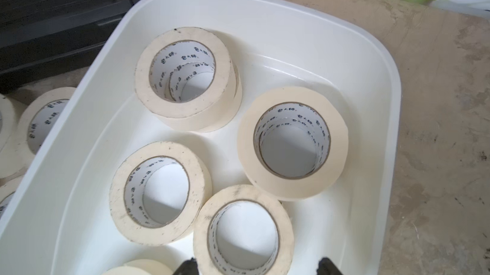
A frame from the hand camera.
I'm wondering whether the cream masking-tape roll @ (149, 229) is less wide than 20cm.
yes
